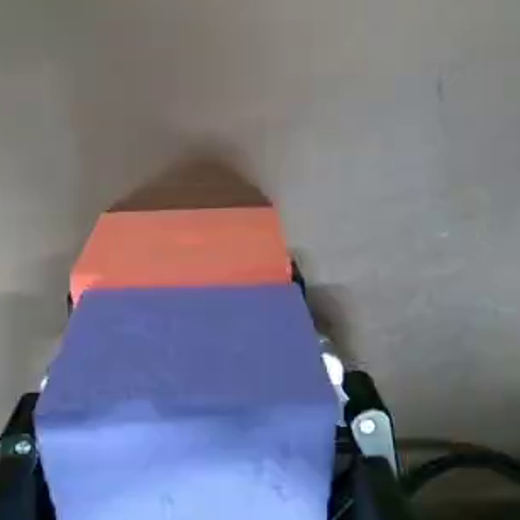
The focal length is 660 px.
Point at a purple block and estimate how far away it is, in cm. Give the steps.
Location: (185, 410)
Opposite edges: (44, 465), (332, 457)
Size in the image = sqrt((332 - 44)^2 + (465 - 457)^2) = 288 px
Physical size: about 5.5 cm
Distance from the camera = focal length * physical size / size in the image = 660 * 5.5 / 288 = 12.6 cm
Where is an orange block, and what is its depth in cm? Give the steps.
Location: (170, 246)
Opposite edges: (81, 257), (283, 239)
Size in the image = sqrt((283 - 81)^2 + (257 - 239)^2) = 203 px
Physical size: about 6.3 cm
Distance from the camera = focal length * physical size / size in the image = 660 * 6.3 / 203 = 20.5 cm
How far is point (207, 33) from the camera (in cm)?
21.4
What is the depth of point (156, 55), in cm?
21.7
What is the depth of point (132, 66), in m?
0.22
